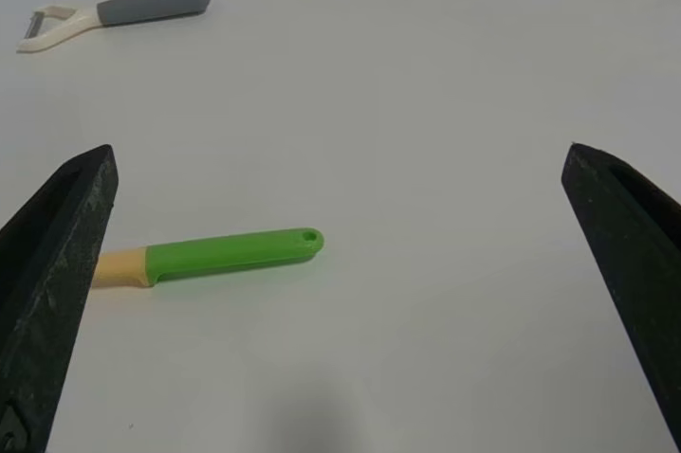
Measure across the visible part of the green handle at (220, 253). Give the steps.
Physical size: about 7.6 cm
Edge pixels: (146, 265), (322, 239)
Size in the image = sqrt((322 - 146)^2 + (265 - 239)^2) = 178 px
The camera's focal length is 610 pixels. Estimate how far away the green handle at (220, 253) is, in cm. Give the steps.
Distance = focal length * physical size / size in the image = 610 * 7.6 / 178 = 26.0 cm
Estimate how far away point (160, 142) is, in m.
0.350
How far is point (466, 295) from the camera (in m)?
0.255
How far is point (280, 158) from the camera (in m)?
0.330
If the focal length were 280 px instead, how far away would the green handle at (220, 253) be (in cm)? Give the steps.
Distance = focal length * physical size / size in the image = 280 * 7.6 / 178 = 12.0 cm
